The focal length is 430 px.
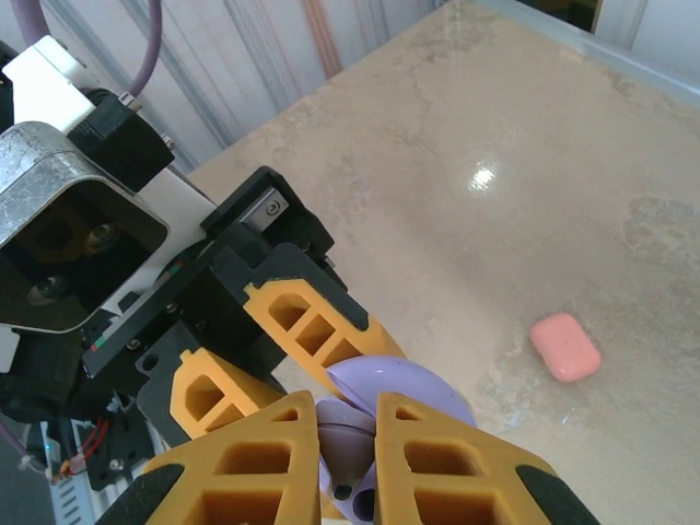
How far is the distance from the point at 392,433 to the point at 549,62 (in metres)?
0.65

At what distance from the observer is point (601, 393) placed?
37.7 centimetres

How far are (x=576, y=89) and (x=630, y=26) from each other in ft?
0.56

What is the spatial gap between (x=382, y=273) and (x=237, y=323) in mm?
333

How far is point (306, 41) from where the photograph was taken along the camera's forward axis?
0.69 m

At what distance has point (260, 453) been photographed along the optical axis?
0.237ft

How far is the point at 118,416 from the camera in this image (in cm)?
47.6

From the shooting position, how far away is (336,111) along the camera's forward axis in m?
0.64

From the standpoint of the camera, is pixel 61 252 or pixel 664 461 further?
pixel 664 461

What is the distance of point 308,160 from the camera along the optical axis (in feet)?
1.99

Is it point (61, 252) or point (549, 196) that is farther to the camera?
point (549, 196)

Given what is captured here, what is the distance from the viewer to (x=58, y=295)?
10.2 centimetres

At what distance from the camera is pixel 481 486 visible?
2.32 inches

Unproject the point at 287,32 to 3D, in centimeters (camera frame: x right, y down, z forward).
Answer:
(-10.0, -35.6, 66.0)

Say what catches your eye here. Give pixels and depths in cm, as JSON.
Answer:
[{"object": "pink case", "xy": [567, 347], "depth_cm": 38.3}]

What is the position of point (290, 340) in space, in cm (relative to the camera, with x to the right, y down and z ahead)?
(-1.9, 2.4, 13.1)

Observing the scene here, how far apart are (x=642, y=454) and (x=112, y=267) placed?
1.362 feet

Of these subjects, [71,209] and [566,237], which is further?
[566,237]
